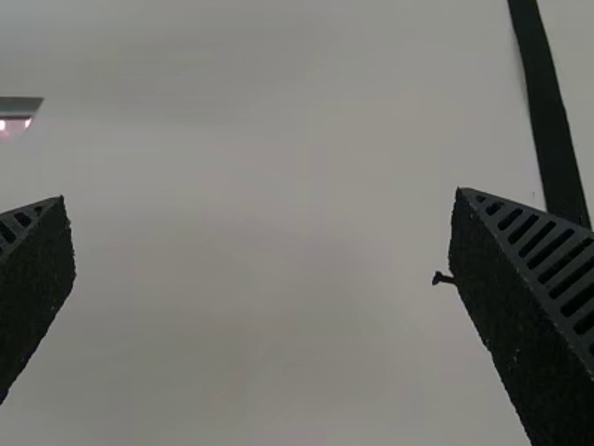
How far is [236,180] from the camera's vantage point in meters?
0.379

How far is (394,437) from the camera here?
27.7 centimetres

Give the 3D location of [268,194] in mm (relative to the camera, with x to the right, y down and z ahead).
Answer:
(-18, -18, 371)

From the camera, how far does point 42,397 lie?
298 millimetres

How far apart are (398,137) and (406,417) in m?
0.189

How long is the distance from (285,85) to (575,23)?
239mm

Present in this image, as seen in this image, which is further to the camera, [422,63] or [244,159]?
[422,63]

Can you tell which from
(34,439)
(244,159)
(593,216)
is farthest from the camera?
(244,159)

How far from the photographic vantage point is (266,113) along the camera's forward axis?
0.415 meters

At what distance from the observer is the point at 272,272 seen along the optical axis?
336mm

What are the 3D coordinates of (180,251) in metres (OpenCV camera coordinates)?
(-0.069, 0.017, 0.348)

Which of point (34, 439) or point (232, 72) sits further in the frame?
point (232, 72)

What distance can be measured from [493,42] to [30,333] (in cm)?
43.1

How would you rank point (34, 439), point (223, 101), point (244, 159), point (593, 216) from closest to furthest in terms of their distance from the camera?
1. point (34, 439)
2. point (593, 216)
3. point (244, 159)
4. point (223, 101)

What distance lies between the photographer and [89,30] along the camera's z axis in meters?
0.488

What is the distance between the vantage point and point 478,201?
113 mm

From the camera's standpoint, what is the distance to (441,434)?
277mm

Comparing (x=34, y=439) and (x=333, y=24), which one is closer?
(x=34, y=439)

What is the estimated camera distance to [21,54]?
0.474 m

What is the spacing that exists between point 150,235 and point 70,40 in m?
0.225

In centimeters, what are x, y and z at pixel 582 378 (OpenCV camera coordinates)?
(3.7, 2.0, 7.4)

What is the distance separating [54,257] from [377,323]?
0.735ft
